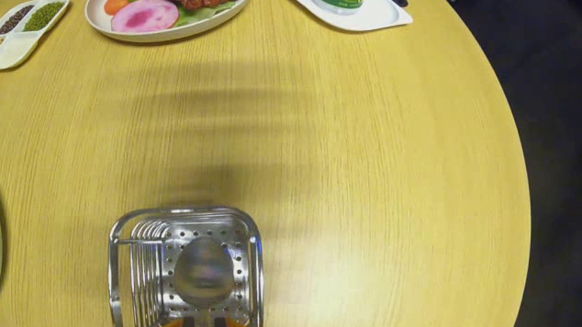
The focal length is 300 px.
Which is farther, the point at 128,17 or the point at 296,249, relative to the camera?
the point at 128,17

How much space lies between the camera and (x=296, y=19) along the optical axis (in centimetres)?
31.1

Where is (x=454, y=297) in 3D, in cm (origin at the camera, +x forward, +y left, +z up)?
(23.3, -17.0, -13.2)

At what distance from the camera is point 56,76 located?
0.832ft

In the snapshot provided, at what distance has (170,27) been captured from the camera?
27.6 cm

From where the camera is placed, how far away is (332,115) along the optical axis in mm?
271

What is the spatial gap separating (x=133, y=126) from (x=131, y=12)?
175 mm

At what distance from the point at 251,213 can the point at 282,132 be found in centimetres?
8.3

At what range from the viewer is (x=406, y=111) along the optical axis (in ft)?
0.936

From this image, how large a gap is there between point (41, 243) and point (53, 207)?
0.043 meters

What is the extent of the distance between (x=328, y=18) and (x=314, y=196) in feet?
0.741

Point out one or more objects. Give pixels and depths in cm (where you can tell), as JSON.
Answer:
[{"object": "table", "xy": [348, 166], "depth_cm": 25.6}, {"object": "wire cutlery holder", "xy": [184, 272]}]

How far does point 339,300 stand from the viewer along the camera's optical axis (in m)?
0.218

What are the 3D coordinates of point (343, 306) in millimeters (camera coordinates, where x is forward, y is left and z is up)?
(217, -50, -128)

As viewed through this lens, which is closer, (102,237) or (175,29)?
(102,237)

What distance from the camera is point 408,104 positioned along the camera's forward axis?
11.38 inches

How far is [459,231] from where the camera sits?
0.832 feet
